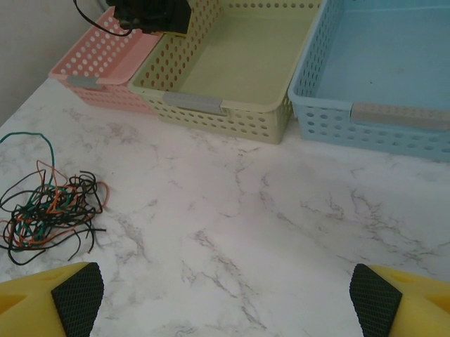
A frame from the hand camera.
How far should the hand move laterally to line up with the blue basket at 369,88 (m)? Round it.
0.19 m to the right
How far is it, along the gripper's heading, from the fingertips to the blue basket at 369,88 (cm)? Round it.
Approx. 30 cm
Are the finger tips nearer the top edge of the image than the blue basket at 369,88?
No
